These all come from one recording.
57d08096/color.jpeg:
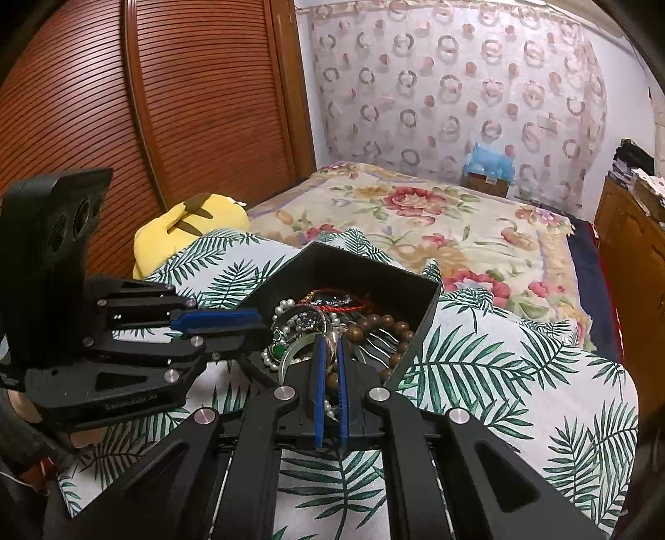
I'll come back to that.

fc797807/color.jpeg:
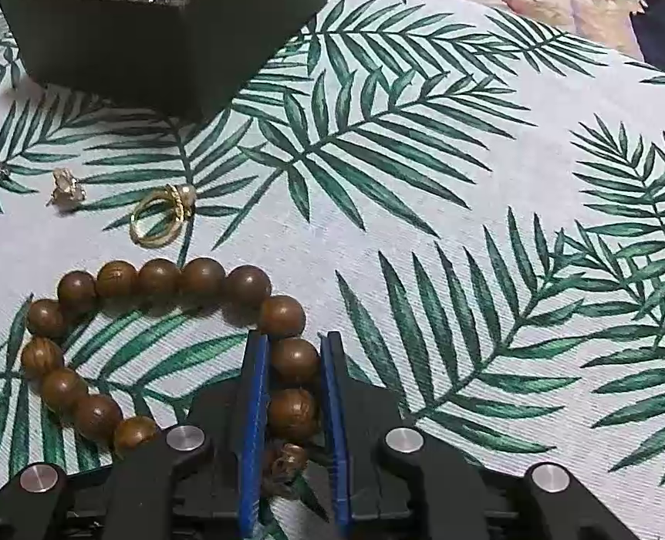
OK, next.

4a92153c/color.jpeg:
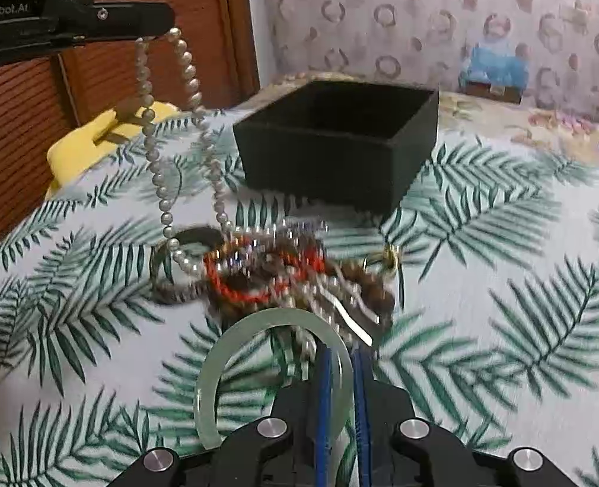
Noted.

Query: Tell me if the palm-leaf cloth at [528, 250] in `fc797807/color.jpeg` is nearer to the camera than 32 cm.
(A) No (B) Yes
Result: B
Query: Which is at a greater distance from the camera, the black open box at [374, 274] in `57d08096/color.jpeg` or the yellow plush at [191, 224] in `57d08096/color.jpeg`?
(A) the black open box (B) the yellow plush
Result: B
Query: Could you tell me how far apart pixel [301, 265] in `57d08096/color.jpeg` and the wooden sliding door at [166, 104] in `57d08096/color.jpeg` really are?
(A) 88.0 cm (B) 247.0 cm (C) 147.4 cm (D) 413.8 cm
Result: A
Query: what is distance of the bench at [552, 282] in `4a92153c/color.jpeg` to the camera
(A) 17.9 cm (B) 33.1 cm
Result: A
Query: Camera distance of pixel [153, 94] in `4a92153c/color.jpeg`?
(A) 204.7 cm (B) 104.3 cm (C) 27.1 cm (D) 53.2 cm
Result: B
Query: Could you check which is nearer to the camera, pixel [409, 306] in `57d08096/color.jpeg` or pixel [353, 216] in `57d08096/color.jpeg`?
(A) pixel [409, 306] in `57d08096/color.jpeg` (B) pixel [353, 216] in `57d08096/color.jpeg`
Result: A
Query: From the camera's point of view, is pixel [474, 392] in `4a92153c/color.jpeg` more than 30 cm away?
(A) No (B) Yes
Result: A
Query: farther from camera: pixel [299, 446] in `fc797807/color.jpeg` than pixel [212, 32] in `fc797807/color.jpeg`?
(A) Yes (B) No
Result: B
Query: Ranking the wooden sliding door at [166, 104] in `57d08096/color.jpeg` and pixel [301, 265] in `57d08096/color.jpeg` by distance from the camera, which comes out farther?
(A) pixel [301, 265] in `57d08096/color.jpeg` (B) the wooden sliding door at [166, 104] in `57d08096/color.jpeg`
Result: B
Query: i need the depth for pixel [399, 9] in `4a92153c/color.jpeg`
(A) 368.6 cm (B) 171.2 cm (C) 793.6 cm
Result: B
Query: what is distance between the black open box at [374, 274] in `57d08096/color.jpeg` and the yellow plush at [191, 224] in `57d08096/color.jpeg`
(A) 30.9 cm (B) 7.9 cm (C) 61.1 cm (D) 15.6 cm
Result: C
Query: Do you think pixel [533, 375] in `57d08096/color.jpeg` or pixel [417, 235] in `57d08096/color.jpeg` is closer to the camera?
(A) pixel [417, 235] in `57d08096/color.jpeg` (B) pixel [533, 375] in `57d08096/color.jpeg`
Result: B
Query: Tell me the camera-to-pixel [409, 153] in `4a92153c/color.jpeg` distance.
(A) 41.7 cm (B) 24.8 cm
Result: B
